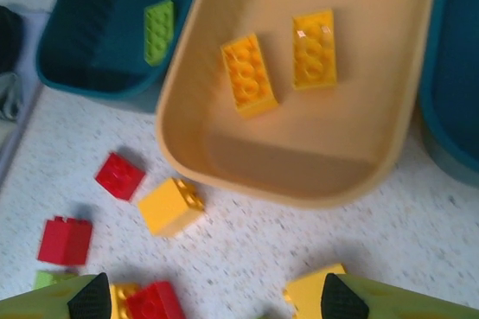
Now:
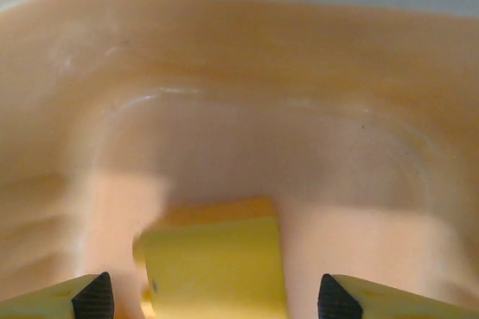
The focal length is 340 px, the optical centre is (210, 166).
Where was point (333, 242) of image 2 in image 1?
[361, 4]
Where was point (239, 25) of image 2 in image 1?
out of view
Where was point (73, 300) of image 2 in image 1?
on the gripper
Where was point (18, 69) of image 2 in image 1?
out of view
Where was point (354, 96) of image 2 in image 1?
out of view
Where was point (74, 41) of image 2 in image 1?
out of view
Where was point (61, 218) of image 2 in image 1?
[243, 4]
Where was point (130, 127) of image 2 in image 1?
out of view
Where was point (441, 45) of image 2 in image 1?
out of view
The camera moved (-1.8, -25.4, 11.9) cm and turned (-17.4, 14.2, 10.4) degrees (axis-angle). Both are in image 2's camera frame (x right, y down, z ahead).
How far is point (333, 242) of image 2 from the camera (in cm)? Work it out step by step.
In image 1: (361, 4)
Lens distortion: small
Without the rotation = (361, 4) rotated by (17.4, -14.2, -10.4) degrees = (245, -153)
Shift in y = -153 − 242 = -395 px
Pixels from centre = -153 − 166 = -319 px
Depth = (focal length × move down − pixels from centre × move ahead) ÷ shift = (340 × (-25.4) − (-319) × 11.9) ÷ (-395) = (-8636 − (-3796.1)) ÷ (-395) = -4839.9 ÷ (-395) = 12.3 cm
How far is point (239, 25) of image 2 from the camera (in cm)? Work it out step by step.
In image 1: out of view, so can't triangulate
Depth by eye ≈ 7.0 cm
